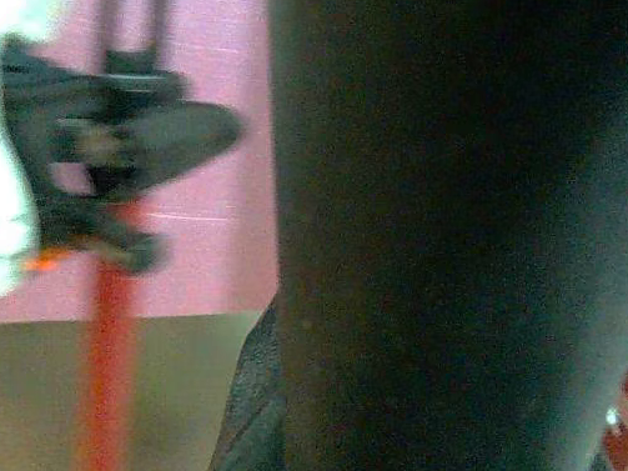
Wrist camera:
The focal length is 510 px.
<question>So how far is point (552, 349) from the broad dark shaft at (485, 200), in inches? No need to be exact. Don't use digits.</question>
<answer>One inch.</answer>
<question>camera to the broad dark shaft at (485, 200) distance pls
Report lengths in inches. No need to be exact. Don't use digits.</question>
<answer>Two inches.</answer>
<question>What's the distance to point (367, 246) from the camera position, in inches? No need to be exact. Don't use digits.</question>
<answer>Three inches.</answer>
